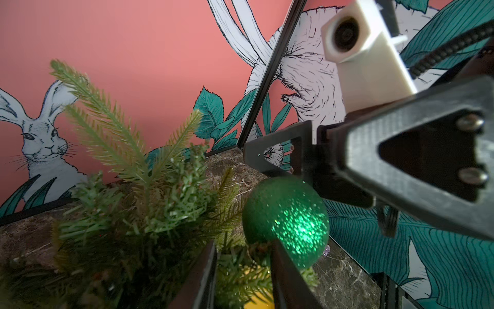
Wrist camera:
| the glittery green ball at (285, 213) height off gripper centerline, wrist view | up: 15 millimeters |
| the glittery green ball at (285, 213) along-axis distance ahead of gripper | 9 millimeters |
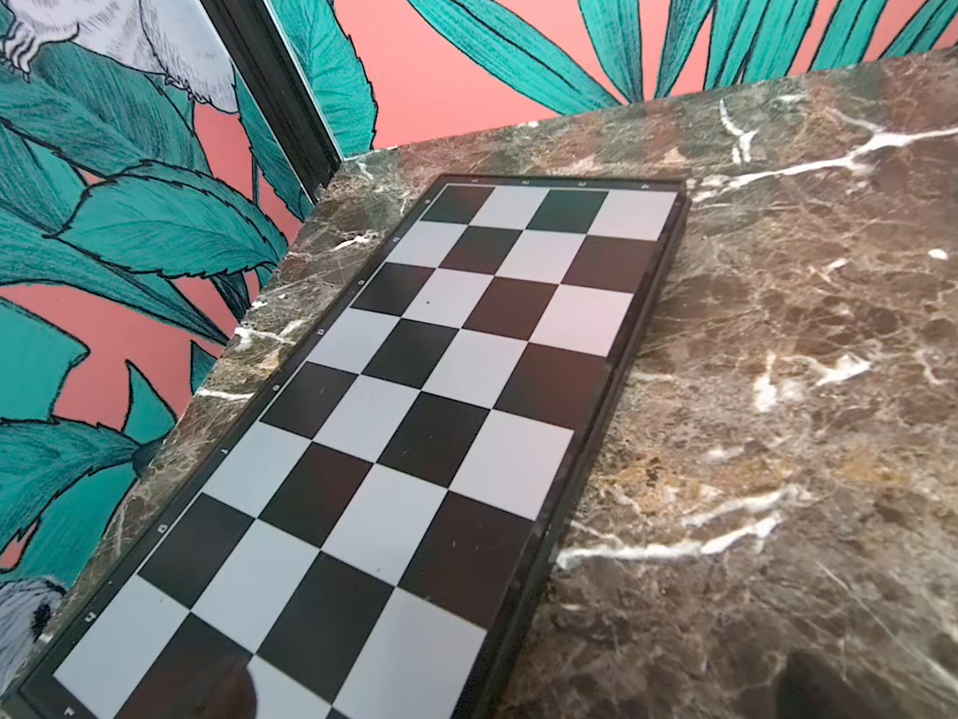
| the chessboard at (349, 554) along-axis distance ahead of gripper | 69 millimeters |
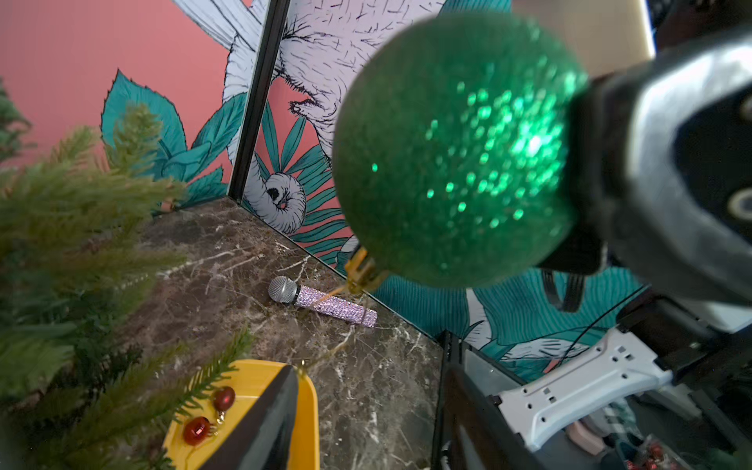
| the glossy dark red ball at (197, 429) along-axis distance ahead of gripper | 122 millimeters |
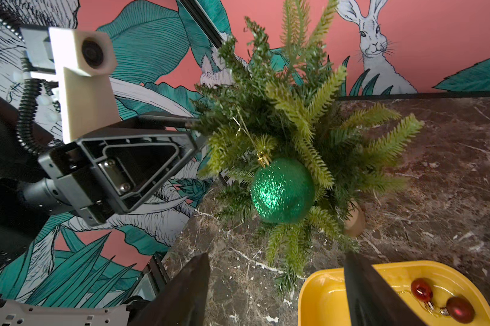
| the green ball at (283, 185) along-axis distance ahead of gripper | 69 millimeters |
